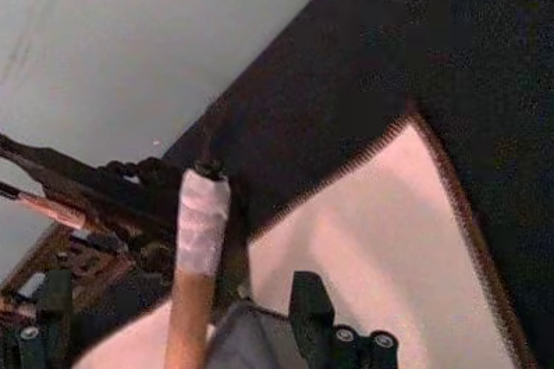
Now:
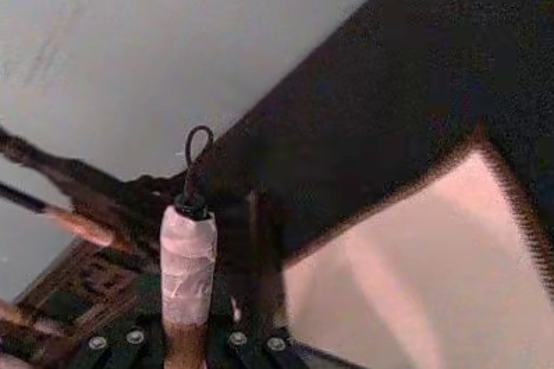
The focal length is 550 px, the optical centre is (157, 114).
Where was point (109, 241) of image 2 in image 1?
[81, 224]
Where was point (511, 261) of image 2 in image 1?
[438, 220]
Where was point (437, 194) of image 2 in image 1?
[379, 165]
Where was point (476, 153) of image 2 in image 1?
[410, 126]
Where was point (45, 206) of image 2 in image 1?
[18, 193]
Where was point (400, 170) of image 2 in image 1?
[348, 146]
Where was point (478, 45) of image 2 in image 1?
[414, 27]
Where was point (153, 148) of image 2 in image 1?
[129, 138]
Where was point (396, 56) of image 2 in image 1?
[345, 40]
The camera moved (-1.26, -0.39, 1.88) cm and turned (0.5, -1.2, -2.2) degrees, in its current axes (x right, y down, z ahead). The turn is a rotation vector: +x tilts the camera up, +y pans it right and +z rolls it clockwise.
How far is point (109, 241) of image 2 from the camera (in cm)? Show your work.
In image 1: (81, 224)
Lens distortion: small
Corrected for the turn = (81, 224) rotated by (-0.5, 1.2, 2.2) degrees = (88, 226)
Parallax in x = 88 - 109 = -21 px
Pixels from centre = 88 - 157 = -69 px
Depth = (focal length · move right - pixels from centre · move ahead) / parallax = (550 · (-1.26) - (-69) · 1.88) / (-21) = (-693 - (-129.72)) / (-21) = -563.28 / (-21) = 26.8 cm
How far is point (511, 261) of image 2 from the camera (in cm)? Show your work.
In image 1: (438, 220)
Lens distortion: small
Corrected for the turn = (438, 220) rotated by (-0.5, 1.2, 2.2) degrees = (449, 237)
Parallax in x = 449 - 511 = -62 px
Pixels from centre = 449 - 157 = 292 px
Depth = (focal length · move right - pixels from centre · move ahead) / parallax = (550 · (-1.26) - 292 · 1.88) / (-62) = (-693 - 548.96) / (-62) = -1241.96 / (-62) = 20.0 cm
